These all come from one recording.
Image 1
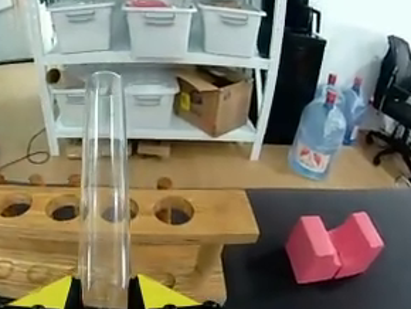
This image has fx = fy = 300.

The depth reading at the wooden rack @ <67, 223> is 13.8 cm.
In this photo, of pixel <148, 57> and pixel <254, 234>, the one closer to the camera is pixel <254, 234>.
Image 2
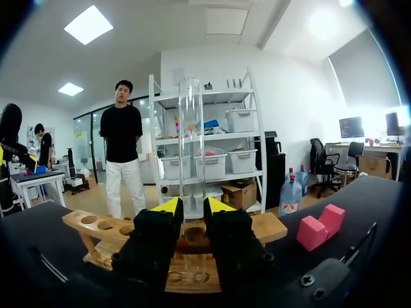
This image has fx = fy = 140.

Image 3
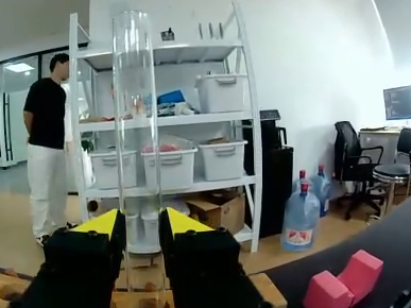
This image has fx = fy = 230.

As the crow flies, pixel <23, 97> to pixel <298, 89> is 385.0 cm.
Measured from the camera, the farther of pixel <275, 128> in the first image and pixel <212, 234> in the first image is pixel <275, 128> in the first image.
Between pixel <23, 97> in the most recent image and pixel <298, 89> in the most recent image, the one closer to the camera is pixel <298, 89> in the most recent image.
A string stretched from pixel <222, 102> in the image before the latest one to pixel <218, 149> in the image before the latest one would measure 81.7 cm.
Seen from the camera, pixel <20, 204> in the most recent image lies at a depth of 225.2 cm.
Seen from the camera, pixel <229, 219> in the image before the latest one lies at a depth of 7.5 cm.
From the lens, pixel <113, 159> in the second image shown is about 122.4 cm away.
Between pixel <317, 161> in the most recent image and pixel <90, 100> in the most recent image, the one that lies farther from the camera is pixel <317, 161> in the most recent image.
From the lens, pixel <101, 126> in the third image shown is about 122.3 cm away.
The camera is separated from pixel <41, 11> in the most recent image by 186.9 cm.
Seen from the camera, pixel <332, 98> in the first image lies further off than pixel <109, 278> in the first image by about 140.0 cm.
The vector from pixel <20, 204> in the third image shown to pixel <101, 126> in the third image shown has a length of 230.4 cm.
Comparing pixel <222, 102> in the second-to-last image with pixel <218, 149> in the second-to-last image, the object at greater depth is pixel <222, 102> in the second-to-last image.
